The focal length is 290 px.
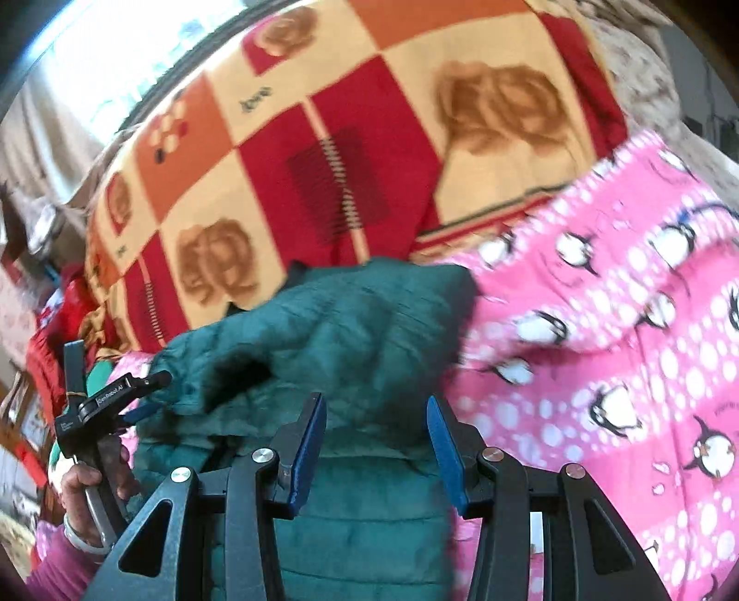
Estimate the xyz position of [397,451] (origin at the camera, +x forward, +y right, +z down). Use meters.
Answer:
(0.193, 0.018, 0.090)

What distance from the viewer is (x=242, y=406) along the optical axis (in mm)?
249

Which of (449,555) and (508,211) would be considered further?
(508,211)

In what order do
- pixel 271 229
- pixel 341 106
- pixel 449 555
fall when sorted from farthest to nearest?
pixel 271 229 > pixel 341 106 > pixel 449 555

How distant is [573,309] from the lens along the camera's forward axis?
0.23m

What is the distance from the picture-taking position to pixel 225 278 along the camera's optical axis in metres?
0.43

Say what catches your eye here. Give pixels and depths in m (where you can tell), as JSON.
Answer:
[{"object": "jacket", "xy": [351, 324]}, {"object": "pink penguin-print quilt", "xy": [601, 324], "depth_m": 0.204}]

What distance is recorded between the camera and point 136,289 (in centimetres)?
52.7

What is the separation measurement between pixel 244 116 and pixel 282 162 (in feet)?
0.38

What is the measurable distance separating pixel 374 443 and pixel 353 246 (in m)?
0.25

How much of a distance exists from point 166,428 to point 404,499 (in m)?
0.30

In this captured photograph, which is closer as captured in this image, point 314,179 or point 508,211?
point 508,211

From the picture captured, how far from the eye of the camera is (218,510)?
0.203 feet

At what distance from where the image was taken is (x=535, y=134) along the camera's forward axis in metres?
0.26

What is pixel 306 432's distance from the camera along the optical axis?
0.290 ft

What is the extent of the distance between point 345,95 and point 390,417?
0.39 m

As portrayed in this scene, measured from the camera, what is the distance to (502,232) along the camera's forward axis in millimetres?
299

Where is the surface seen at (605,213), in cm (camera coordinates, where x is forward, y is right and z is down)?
(20.6, 24.5, -12.0)
